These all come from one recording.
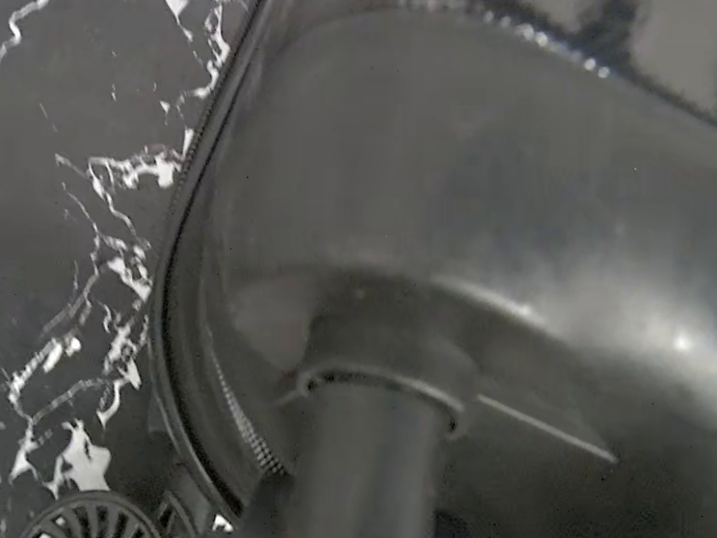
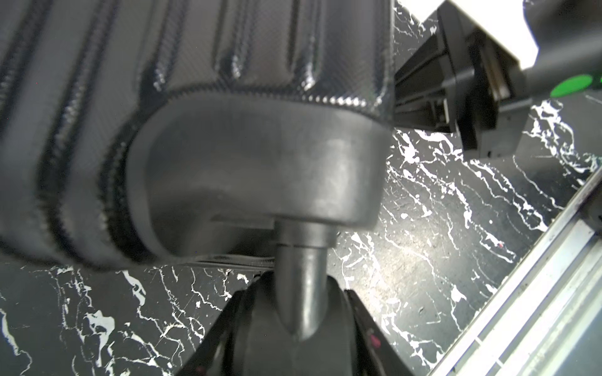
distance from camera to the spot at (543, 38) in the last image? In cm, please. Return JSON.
{"estimate_cm": 11.2}
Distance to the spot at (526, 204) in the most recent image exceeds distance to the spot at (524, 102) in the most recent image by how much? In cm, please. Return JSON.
{"estimate_cm": 17.1}
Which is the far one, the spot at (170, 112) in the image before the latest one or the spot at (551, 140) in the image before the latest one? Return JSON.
{"estimate": "spot at (170, 112) in the image before the latest one"}
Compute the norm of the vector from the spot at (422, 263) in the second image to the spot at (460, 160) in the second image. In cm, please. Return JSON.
{"estimate_cm": 14.4}
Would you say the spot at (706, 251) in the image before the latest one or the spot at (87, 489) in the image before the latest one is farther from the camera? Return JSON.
{"estimate": "spot at (87, 489) in the image before the latest one"}
